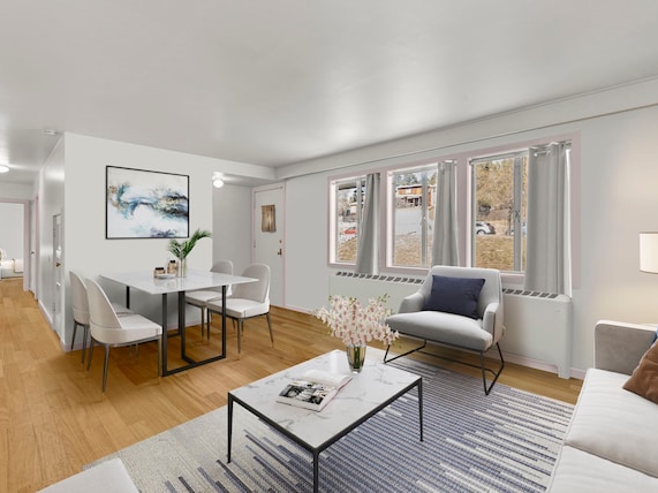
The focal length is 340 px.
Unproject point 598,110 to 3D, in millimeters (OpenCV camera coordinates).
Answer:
(2164, -1098, 2797)

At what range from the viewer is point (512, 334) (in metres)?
3.31

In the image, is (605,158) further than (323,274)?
No

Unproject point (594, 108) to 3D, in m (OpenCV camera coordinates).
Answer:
(2.14, -1.12, 2.82)

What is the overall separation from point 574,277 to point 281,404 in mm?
2768

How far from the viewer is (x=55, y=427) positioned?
7.16 ft

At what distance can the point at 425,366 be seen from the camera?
3.21 m

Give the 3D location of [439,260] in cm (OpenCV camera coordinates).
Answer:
(122, 16, 383)

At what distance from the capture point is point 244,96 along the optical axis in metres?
2.78

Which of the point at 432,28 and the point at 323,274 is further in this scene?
the point at 323,274

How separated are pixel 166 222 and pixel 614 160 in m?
4.66

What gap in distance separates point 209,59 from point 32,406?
8.98ft

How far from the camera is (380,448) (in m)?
1.98

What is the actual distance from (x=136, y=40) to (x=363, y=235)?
3.18 metres

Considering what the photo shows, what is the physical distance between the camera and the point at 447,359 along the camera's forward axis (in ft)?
11.1

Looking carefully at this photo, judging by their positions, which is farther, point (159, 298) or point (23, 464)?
point (159, 298)

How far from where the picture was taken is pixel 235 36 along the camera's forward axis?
6.38ft

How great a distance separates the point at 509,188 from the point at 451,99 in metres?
1.21

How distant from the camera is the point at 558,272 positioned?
309 centimetres

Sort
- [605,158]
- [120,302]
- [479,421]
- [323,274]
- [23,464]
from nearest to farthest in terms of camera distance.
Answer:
[23,464] < [479,421] < [605,158] < [120,302] < [323,274]

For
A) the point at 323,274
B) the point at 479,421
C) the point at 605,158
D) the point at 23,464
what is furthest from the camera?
the point at 323,274

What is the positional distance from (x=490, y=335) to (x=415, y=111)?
2043mm

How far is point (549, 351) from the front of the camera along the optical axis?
10.1ft
